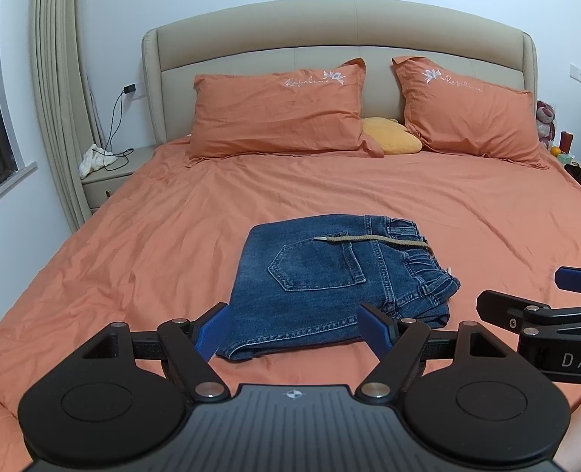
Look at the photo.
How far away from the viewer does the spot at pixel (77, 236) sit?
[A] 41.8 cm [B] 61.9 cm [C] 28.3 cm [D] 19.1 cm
B

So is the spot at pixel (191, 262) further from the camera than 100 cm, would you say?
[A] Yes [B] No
B

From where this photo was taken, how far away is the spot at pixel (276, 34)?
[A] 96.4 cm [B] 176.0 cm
A

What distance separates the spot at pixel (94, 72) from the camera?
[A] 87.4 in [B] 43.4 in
B

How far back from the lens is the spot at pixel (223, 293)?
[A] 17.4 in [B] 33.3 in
A

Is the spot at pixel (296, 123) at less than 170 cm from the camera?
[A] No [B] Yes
B

